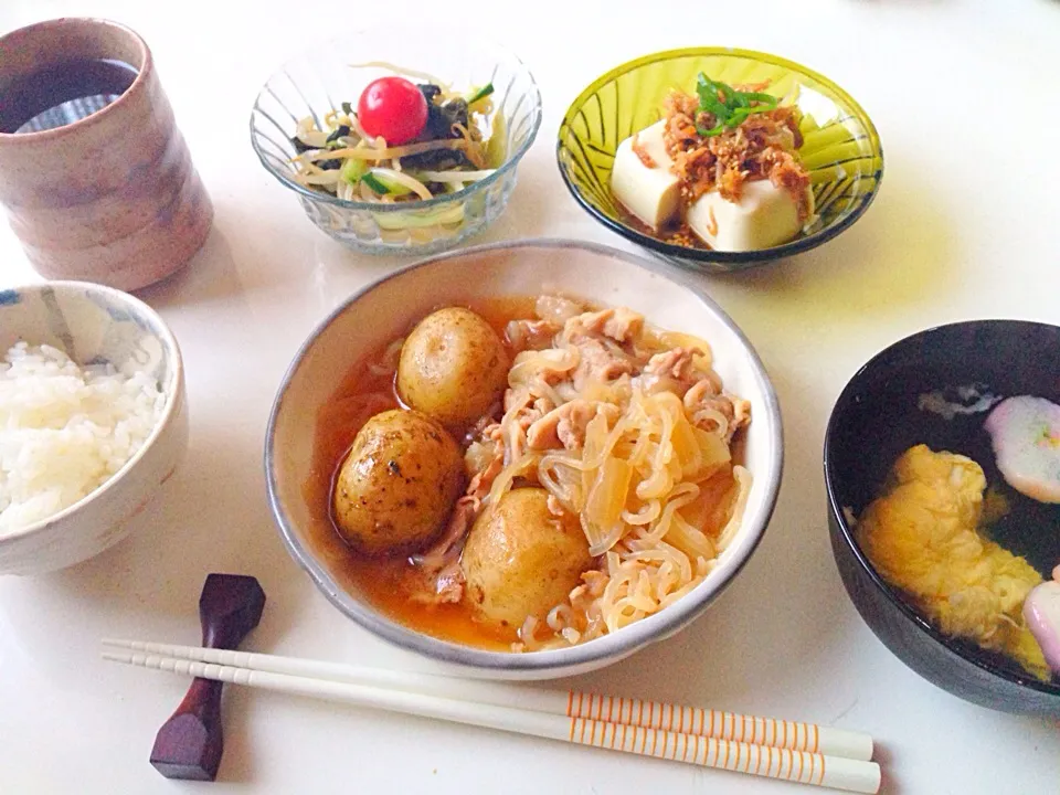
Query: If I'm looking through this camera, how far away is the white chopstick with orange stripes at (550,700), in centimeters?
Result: 32
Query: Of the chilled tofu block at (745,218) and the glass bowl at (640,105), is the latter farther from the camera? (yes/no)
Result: yes
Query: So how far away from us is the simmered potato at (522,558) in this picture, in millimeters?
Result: 333
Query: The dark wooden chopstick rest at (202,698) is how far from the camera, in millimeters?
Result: 325
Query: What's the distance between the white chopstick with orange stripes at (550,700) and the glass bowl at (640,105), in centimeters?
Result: 27
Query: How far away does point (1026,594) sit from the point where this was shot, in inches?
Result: 13
